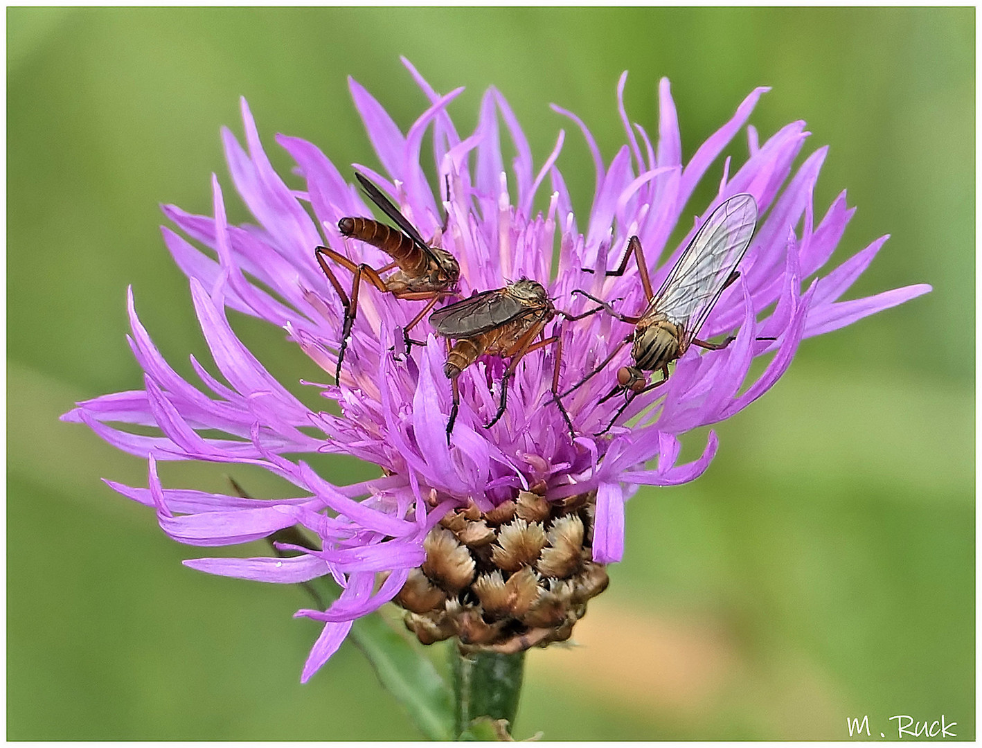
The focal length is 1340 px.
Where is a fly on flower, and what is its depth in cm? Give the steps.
Location: (679, 298)
Edges: (601, 432), (752, 197)
Span in the image = sqrt((752 - 601)^2 + (432 - 197)^2) = 279 px
Real span ≈ 1.4 cm
Distance from the camera = focal length * real span / span in the image = 1340 * 1.4 / 279 = 6.7 cm
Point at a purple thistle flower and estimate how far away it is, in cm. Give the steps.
Location: (416, 387)
Edges: (116, 446), (882, 239)
Span in the image = sqrt((882 - 116)^2 + (446 - 239)^2) = 793 px
Real span ≈ 4.0 cm
Distance from the camera = focal length * real span / span in the image = 1340 * 4.0 / 793 = 6.8 cm
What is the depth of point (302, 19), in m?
0.10
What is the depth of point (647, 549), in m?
0.10
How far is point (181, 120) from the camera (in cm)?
10.0
